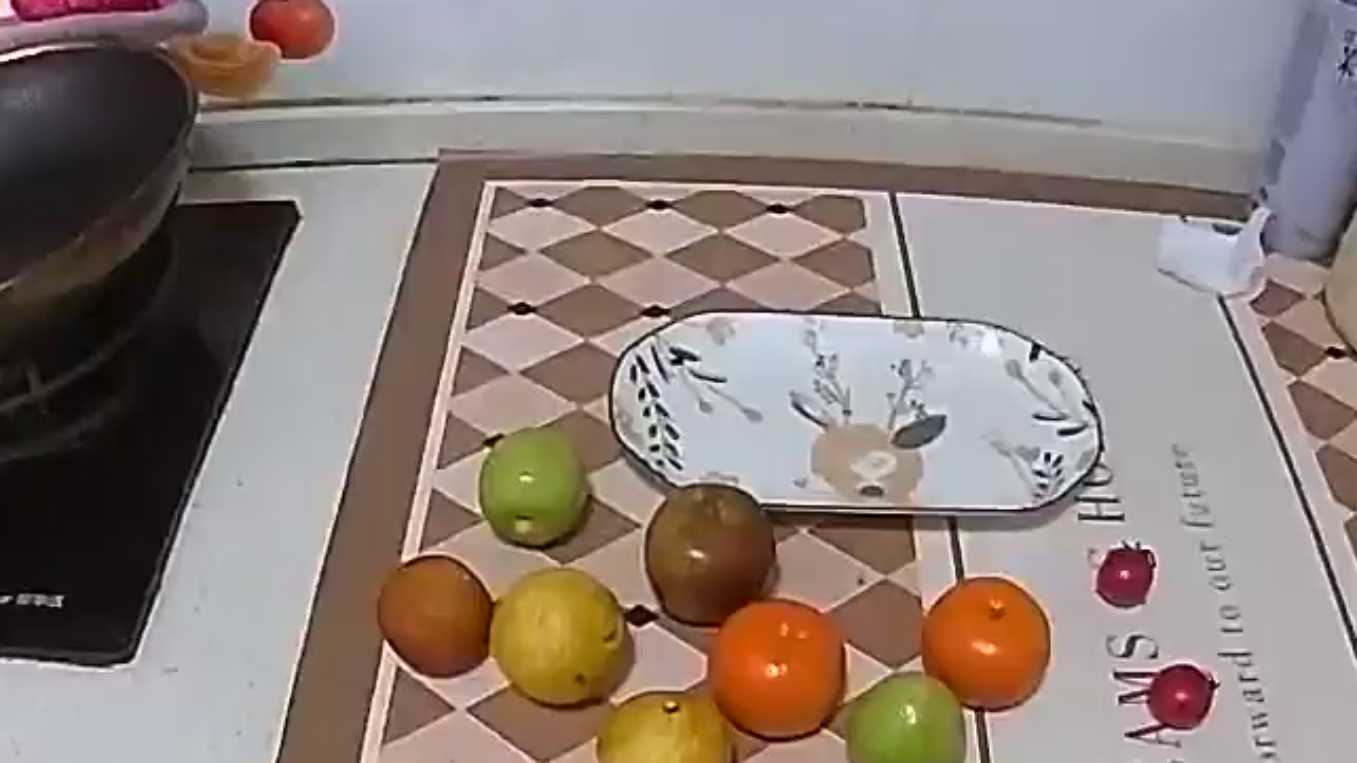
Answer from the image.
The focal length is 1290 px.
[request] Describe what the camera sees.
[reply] A kitchen counter with assorted round fruits and an empty patterned plate on a decorated mat, with a dark pan on a black cooktop at the left.
[request] Measure the empty oval patterned plate at pixel (x=861, y=417) for me, longest side. Measure in millimetres.
[reply] 285 mm
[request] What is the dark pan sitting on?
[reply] The pan is on the black cooktop.
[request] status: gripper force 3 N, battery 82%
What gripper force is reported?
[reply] The reported gripper force is 3 N.
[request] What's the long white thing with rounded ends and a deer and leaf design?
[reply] It's a plate.
